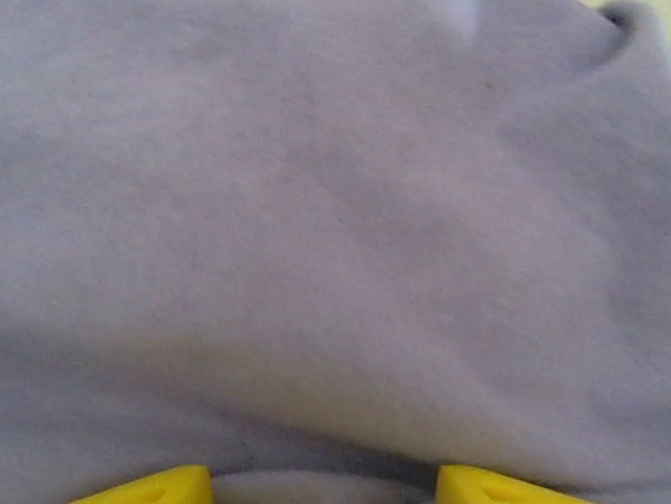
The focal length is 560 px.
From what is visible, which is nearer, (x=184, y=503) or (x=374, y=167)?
(x=184, y=503)

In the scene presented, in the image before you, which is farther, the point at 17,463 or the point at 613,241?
the point at 613,241

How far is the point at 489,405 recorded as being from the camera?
0.091 m

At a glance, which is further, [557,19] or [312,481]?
[557,19]

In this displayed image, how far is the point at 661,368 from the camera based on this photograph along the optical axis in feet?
0.332

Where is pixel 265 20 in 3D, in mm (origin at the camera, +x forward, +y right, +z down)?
(108, -13, -44)

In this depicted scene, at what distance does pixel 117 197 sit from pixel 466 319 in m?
0.063

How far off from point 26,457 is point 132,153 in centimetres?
5.2

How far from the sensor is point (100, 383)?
8.4 centimetres

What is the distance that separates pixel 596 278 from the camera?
10.7 cm

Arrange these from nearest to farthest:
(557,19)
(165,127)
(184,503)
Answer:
(184,503)
(165,127)
(557,19)

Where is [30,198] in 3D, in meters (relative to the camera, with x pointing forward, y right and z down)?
(0.092, -0.051, -0.009)

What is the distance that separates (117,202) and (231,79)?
0.031 metres

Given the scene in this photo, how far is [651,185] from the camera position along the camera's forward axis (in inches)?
4.43

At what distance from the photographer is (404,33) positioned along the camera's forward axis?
116mm

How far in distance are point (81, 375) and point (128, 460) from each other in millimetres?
15

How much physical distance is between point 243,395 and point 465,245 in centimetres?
4.8

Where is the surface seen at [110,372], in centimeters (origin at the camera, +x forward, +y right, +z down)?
(8.4, -3.5, 1.9)

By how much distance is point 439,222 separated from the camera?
103 millimetres

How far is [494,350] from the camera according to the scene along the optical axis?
0.319ft

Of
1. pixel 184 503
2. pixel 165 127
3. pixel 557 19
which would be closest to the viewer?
pixel 184 503

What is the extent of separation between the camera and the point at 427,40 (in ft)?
0.387

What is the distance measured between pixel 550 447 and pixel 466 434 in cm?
1.4
